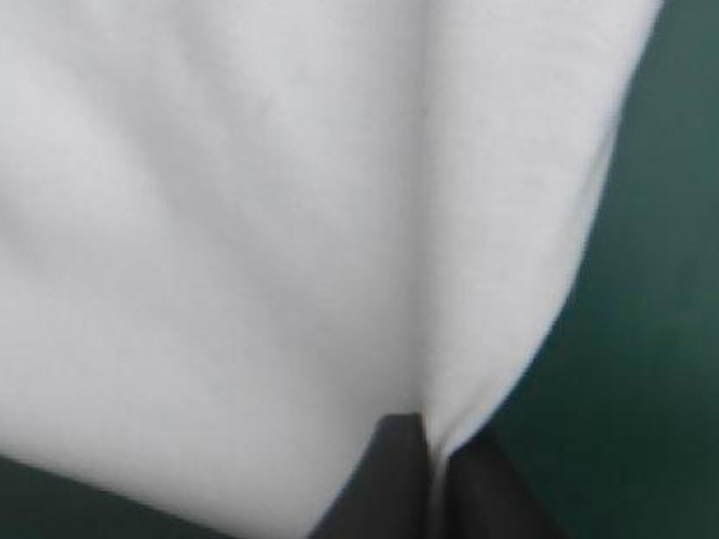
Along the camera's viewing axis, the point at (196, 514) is 0.17m out.
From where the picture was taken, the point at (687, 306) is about 0.16m away.
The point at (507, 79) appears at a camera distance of 0.16m.
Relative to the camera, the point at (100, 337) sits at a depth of 0.18m.
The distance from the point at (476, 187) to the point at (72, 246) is 0.08m.
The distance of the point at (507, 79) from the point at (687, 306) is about 0.06m.
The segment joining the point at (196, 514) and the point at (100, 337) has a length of 0.04m.
